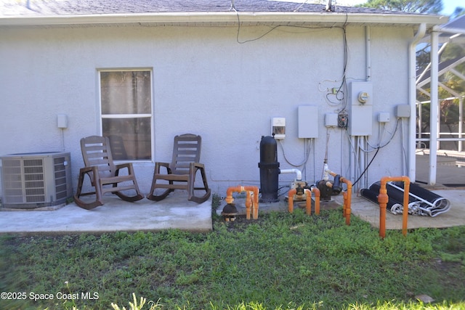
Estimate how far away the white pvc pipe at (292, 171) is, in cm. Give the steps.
Endpoints: (280, 169), (302, 179)
True span ~ 36.8 cm
Span in the image = sqrt((302 - 280)**2 + (179 - 169)**2) = 24 px
Focal length ~ 330 px
Distance from the camera = focal length * true span / span in the image = 330 * 36.8 / 24 = 506.0 cm
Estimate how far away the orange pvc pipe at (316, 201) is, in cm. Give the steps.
Endpoints: (315, 187), (318, 214)
True span ~ 38.1 cm
Span in the image = sqrt((318 - 315)**2 + (214 - 187)**2) = 27 px
Distance from the camera = focal length * true span / span in the image = 330 * 38.1 / 27 = 465.7 cm
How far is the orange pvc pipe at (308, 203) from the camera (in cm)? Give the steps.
Endpoints: (307, 188), (309, 215)
True span ~ 37.3 cm
Span in the image = sqrt((309 - 307)**2 + (215 - 188)**2) = 27 px
Distance from the camera = focal length * true span / span in the image = 330 * 37.3 / 27 = 455.9 cm
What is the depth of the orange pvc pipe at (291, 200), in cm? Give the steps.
Endpoints: (293, 188), (289, 212)
True span ~ 35.2 cm
Span in the image = sqrt((293 - 289)**2 + (212 - 188)**2) = 24 px
Distance from the camera = focal length * true span / span in the image = 330 * 35.2 / 24 = 484.0 cm
